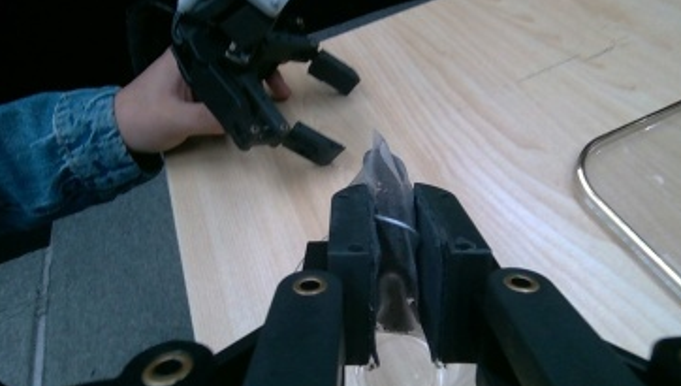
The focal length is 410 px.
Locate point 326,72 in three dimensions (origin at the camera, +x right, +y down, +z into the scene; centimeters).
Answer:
(-1.1, -9.8, 33.3)

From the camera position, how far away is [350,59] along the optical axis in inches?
15.04

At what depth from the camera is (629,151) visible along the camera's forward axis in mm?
267

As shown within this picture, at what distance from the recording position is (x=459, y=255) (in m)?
0.074

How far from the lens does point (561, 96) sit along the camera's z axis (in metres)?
0.307

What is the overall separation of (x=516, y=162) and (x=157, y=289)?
100.4cm

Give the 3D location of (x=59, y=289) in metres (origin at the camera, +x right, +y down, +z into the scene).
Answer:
(-0.744, 0.254, 1.105)

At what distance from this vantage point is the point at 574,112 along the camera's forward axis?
0.296 m

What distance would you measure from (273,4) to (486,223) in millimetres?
181

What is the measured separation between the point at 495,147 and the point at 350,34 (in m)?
0.200

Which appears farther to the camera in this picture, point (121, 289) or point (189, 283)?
point (121, 289)

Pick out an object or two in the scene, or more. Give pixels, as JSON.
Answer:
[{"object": "small clear packet", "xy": [386, 183]}]

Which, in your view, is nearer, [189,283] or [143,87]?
[189,283]

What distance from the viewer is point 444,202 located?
0.310 feet

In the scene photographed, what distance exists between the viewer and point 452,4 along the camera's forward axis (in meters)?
0.410

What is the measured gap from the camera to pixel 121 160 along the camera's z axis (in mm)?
308

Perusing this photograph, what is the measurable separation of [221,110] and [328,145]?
75 millimetres

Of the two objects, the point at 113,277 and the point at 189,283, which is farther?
the point at 113,277
